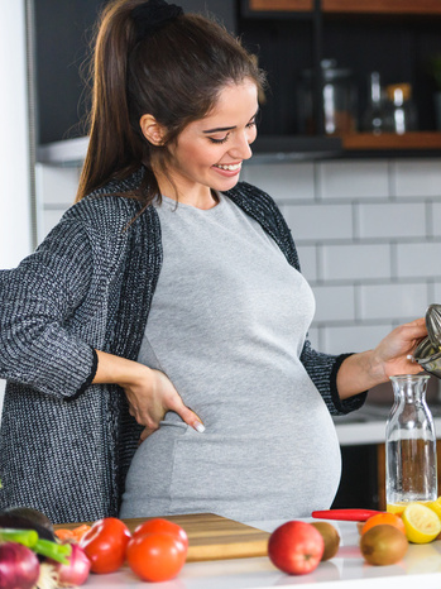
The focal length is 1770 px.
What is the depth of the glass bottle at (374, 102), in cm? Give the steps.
Endpoints: (378, 71), (372, 133)
Real span ≈ 14.2 cm
Apparent span = √((378 − 372)² + (133 − 71)²) = 62 px
Depth = focal length × real span / apparent span = 1770 × 14.2 / 62 = 405.4 cm
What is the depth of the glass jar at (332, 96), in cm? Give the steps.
Endpoints: (326, 58), (327, 134)
Real span ≈ 17.3 cm
Apparent span = √((327 − 326)² + (134 − 58)²) = 76 px
Depth = focal length × real span / apparent span = 1770 × 17.3 / 76 = 402.9 cm
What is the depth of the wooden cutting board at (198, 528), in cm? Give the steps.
Endpoints: (56, 533), (270, 533)
Real span ≈ 25.0 cm
Apparent span = 270 − 56 = 214 px
Depth = focal length × real span / apparent span = 1770 × 25.0 / 214 = 206.8 cm
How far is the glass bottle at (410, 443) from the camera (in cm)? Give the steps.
Endpoints: (400, 375), (399, 513)
Real span ≈ 17.1 cm
Apparent span = √((400 − 399)² + (513 − 375)²) = 138 px
Depth = focal length × real span / apparent span = 1770 × 17.1 / 138 = 219.3 cm
